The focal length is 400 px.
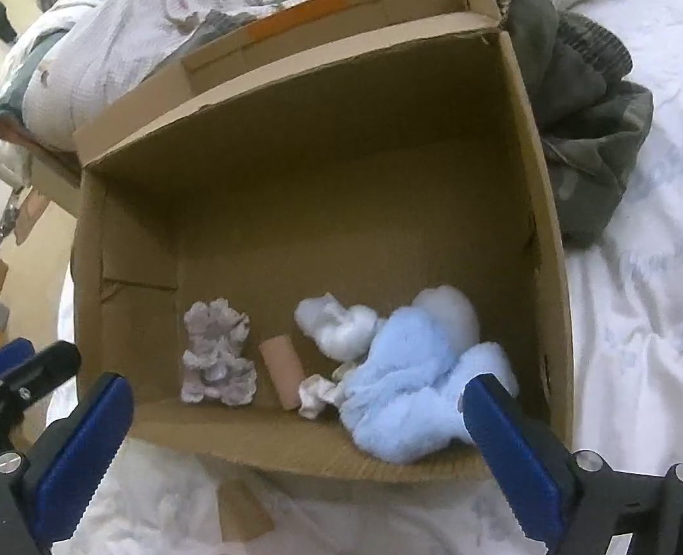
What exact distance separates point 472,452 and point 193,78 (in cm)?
40.6

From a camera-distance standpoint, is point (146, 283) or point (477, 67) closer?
point (477, 67)

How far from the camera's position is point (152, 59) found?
1.441 feet

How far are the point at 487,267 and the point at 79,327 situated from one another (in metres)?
0.27

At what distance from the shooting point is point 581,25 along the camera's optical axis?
200mm

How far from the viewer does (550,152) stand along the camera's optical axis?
0.21 meters

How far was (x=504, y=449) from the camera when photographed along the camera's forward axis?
0.08 metres

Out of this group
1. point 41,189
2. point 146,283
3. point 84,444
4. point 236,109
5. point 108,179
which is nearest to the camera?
point 84,444

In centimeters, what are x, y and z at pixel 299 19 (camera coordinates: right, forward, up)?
(-3.3, 30.6, 23.3)

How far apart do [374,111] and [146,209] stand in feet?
0.66

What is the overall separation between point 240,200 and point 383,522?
25.7 cm

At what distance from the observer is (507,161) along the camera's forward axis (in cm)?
23.0

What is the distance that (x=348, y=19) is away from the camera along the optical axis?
298 mm

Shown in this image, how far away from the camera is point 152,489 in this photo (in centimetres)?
26.6

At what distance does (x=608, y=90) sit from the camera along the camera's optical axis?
20.4 centimetres

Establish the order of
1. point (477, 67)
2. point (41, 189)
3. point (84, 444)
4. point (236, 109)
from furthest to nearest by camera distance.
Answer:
point (41, 189)
point (236, 109)
point (477, 67)
point (84, 444)

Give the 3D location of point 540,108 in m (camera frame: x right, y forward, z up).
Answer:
(0.131, 0.218, 0.106)

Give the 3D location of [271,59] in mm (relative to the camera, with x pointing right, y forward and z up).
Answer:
(-62, 332, 205)

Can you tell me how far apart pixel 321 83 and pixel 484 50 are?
0.270 ft

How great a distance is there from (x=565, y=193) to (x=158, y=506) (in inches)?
14.51

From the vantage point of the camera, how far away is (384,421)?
167mm

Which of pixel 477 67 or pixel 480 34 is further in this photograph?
pixel 477 67

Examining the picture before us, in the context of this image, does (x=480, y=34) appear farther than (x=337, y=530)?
No
